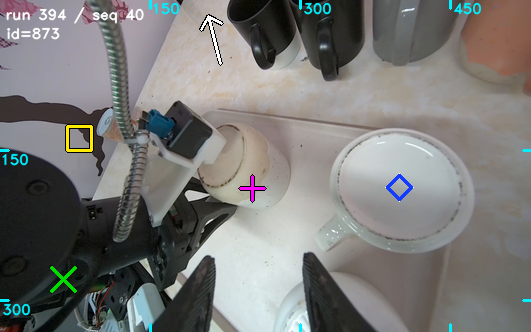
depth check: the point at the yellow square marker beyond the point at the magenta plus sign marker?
yes
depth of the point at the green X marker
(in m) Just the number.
0.129
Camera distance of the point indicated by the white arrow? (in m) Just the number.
0.517
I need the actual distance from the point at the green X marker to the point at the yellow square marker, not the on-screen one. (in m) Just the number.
0.593
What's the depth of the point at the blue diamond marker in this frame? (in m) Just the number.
0.125
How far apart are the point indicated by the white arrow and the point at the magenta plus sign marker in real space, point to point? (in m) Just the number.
0.527
